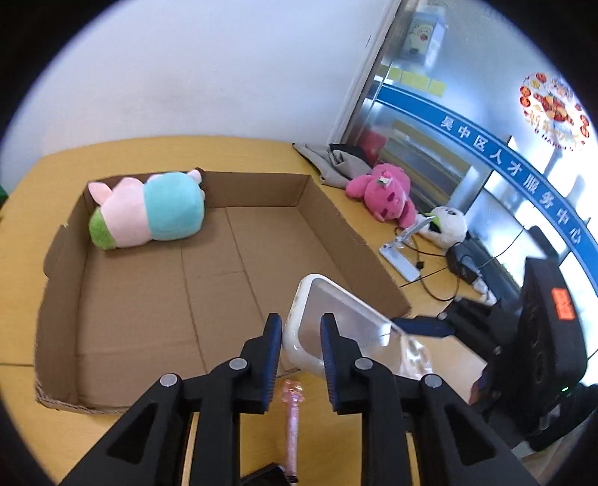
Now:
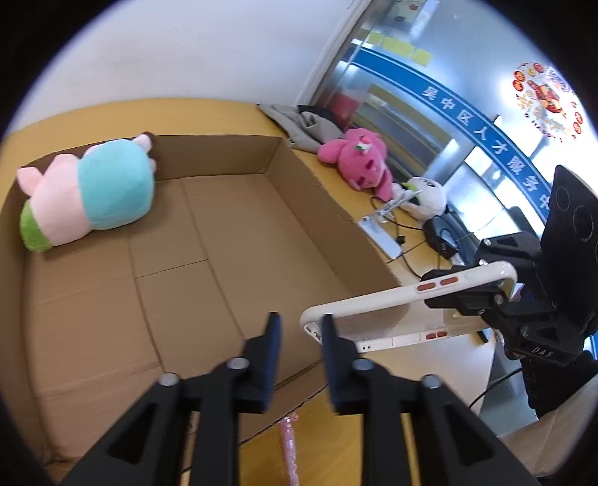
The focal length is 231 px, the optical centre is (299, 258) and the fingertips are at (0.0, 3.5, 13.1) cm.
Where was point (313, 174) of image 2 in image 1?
[334, 205]
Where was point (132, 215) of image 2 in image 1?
[186, 231]
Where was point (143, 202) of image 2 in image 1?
[195, 222]
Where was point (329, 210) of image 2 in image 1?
[346, 236]
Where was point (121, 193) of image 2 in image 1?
[178, 213]
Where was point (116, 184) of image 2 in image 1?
[174, 205]
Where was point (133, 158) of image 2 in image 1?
[188, 187]
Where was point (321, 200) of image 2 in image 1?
[340, 228]
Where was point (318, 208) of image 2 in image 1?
[338, 235]
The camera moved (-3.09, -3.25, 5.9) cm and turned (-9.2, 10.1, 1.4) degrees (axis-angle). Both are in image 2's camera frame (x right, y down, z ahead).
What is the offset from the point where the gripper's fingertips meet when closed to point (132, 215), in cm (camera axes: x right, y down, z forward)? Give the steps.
In image 1: (186, 231)
Lens distortion: too large to triangulate
Depth: about 20.3 cm
Right of the camera: about -18.4 cm
Down from the camera: about -4.8 cm
Offset = (right, down, depth) - fingertips = (-18.4, -4.8, 20.3) - (0.0, 3.5, 13.1) = (-18.4, -8.3, 7.2) cm
Would closing now pinch that exact spot? no
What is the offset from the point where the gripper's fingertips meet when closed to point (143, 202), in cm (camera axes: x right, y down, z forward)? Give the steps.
In image 1: (195, 222)
Lens distortion: too large to triangulate
Depth: about 20.7 cm
Right of the camera: about -17.2 cm
Down from the camera: about -6.2 cm
Offset = (right, down, depth) - fingertips = (-17.2, -6.2, 20.7) - (0.0, 3.5, 13.1) = (-17.2, -9.7, 7.6) cm
Would closing now pinch that exact spot? no
